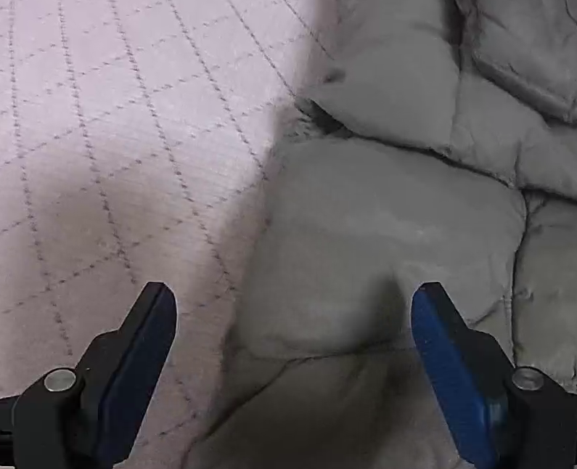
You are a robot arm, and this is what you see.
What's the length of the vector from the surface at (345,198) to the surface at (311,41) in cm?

About 13.1 centimeters apart.

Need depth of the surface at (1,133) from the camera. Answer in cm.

18.9 centimeters or so.

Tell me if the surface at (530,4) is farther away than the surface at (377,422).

Yes.

